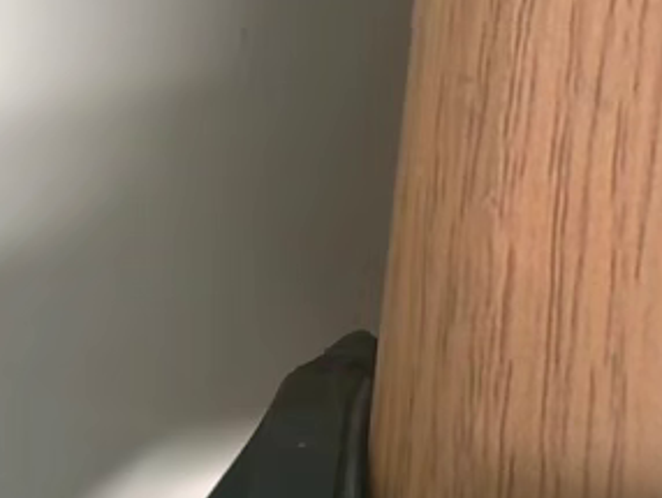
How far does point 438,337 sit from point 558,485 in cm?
Between point 558,485 and point 438,337, the distance is 1.4 centimetres.
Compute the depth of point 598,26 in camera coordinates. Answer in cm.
The range from the camera to point 598,26 is 6.7 centimetres.
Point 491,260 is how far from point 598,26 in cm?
The straight-line distance between point 598,26 and point 491,260 is 1.9 centimetres.
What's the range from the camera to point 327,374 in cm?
The depth at point 327,374 is 8.4 centimetres.
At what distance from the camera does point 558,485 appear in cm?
The distance from the camera to point 558,485 is 6.5 centimetres.
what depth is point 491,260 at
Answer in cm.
Looking through the camera, point 491,260 is about 6.6 centimetres away.
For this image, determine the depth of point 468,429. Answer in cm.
Along the camera's viewing axis, point 468,429 is 6.6 centimetres out.
